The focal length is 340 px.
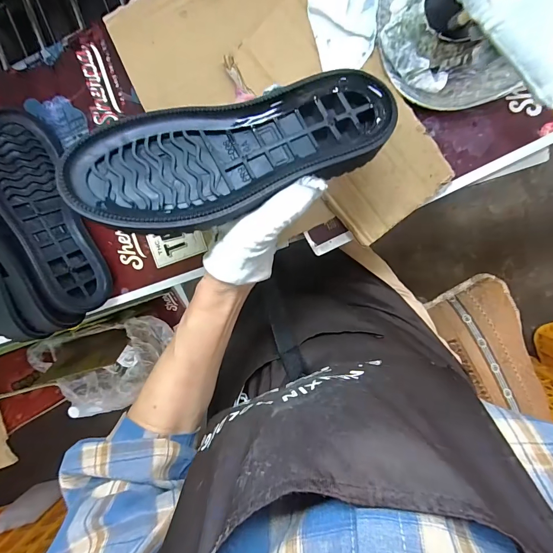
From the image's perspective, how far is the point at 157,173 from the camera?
25.1 centimetres

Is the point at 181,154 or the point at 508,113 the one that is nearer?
the point at 181,154

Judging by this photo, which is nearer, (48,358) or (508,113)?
(508,113)

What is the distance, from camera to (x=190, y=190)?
25.1 cm

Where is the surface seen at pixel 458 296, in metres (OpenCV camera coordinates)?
(0.319, 0.034, 0.590)

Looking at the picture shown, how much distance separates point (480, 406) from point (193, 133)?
28.1cm

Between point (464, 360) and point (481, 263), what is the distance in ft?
2.416

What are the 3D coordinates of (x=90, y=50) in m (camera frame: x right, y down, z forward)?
(-0.232, -0.281, 0.420)

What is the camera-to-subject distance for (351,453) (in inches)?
6.72

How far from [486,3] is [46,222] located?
47.4 centimetres

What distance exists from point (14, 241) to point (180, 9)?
31.8 centimetres

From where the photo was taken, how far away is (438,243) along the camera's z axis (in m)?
1.147

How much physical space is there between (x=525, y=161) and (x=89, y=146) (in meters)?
0.433

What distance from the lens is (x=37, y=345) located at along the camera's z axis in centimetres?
112.0

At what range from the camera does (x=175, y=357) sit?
30.6 cm

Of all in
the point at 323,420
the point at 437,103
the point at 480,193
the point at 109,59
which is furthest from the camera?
the point at 480,193

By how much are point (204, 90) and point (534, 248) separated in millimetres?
1176

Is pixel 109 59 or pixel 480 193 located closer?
pixel 109 59

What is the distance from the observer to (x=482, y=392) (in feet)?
1.812

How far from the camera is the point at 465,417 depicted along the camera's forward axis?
216mm

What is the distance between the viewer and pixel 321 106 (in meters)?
0.262

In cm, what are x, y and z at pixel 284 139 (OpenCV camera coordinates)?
(0.6, -10.4, 25.7)

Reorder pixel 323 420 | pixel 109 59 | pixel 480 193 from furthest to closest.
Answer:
1. pixel 480 193
2. pixel 109 59
3. pixel 323 420
